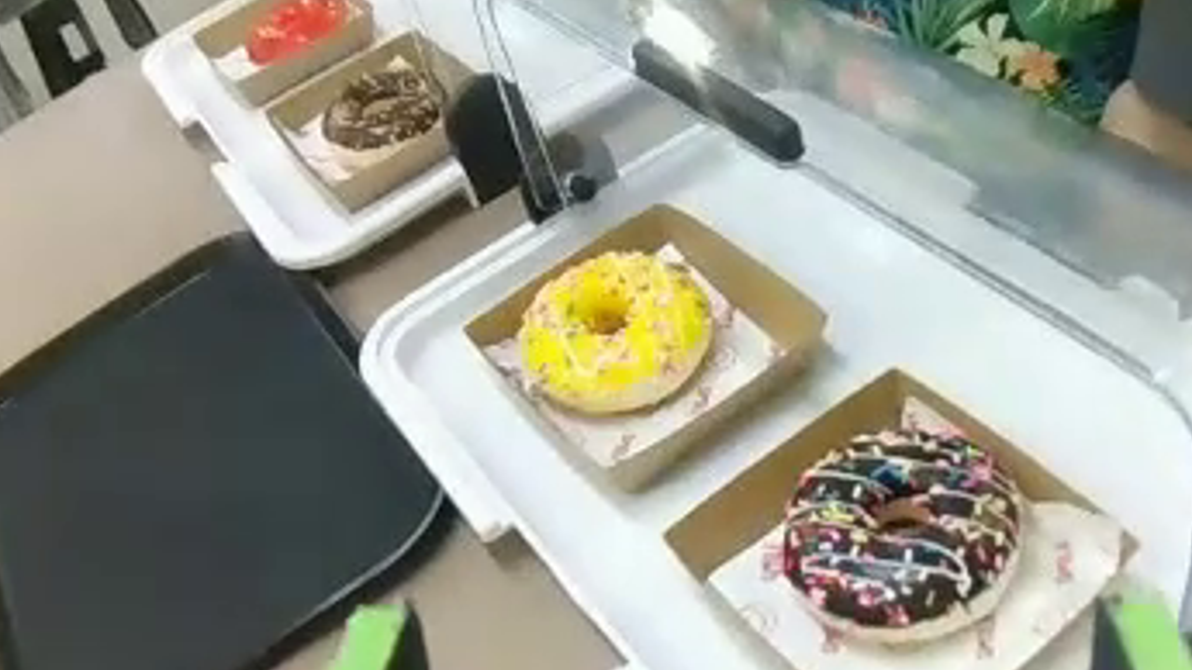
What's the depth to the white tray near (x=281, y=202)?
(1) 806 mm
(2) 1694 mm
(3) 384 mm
(1)
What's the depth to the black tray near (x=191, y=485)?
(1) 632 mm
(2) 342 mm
(1)
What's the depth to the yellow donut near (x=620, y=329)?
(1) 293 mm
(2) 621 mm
(2)
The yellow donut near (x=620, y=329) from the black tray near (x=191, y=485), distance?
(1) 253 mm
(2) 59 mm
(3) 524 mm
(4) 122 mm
(1)
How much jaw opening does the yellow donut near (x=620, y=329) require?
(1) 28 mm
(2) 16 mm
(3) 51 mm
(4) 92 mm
(4)
